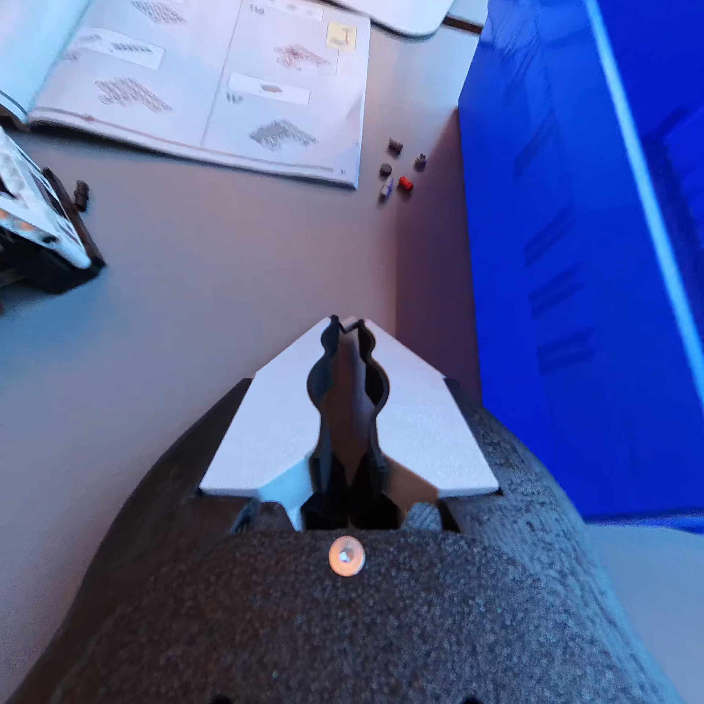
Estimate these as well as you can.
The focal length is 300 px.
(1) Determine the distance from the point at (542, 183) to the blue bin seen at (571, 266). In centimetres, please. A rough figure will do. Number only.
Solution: 4
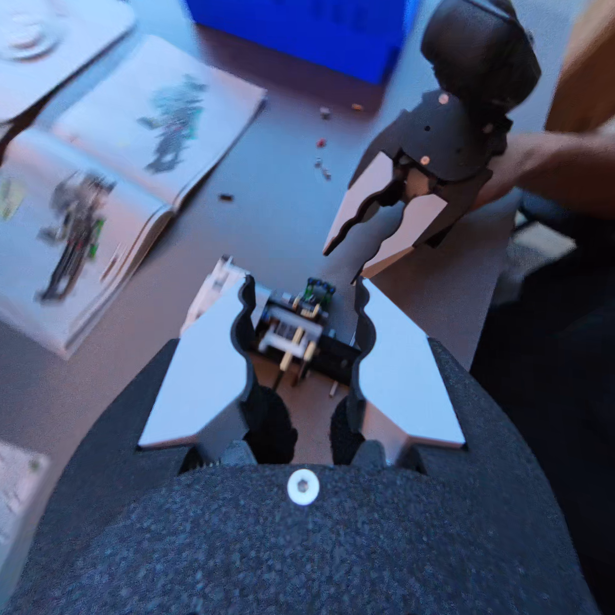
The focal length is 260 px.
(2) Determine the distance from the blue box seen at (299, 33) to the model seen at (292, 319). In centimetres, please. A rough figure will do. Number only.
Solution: 35
